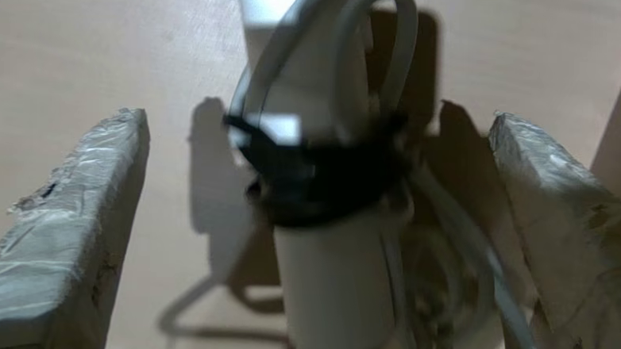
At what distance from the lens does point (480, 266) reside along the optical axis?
192 mm

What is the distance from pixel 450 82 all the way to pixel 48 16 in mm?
144

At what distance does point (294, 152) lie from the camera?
0.127m

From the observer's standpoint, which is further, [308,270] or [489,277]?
[489,277]

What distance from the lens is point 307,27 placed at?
123 mm

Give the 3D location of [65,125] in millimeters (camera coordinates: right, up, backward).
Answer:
(-91, 18, -184)

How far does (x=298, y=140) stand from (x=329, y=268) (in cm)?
3.6

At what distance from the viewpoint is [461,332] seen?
20.0 cm

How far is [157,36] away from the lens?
17.6 centimetres

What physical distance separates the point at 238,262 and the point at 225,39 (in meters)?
0.085

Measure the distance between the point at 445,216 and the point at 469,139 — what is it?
0.029 m

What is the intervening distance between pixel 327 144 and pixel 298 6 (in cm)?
3.4

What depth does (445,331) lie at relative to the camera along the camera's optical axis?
200 millimetres

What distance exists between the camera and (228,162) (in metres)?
0.188

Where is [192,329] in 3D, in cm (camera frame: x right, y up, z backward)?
(-4.8, -6.3, -20.6)

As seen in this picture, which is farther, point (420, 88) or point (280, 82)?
point (420, 88)

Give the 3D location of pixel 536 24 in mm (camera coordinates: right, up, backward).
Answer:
(76, 51, -175)

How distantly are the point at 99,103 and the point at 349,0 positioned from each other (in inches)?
4.14

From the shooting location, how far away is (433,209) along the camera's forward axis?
0.188 meters

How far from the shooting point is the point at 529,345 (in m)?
0.201

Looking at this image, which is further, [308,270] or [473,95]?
[473,95]
